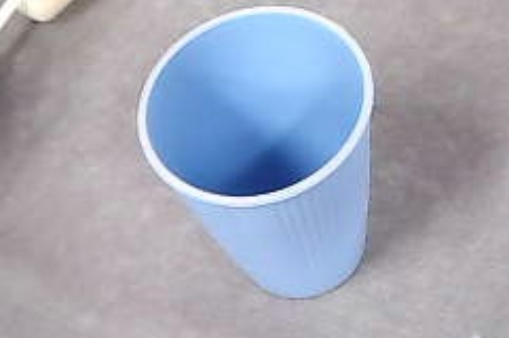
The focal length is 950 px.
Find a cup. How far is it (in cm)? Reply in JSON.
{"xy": [258, 100], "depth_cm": 38.7}
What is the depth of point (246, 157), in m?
0.410
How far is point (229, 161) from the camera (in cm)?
40.5
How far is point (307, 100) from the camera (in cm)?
37.8
